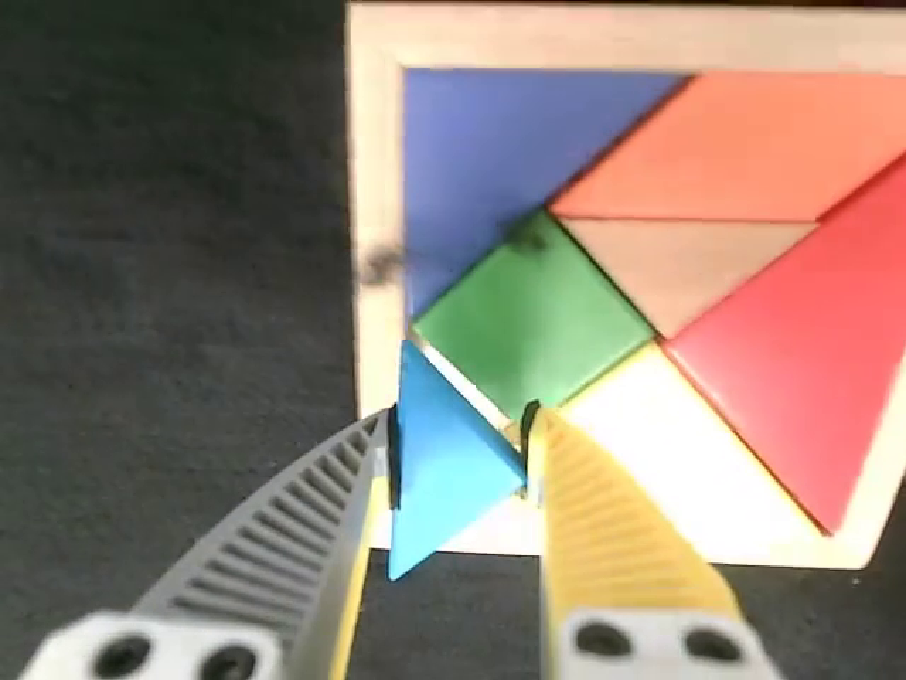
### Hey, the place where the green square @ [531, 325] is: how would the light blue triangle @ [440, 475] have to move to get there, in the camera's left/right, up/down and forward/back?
right: 0.7 inches, up: 1.1 inches, forward: 0.5 inches

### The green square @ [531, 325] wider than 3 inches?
no

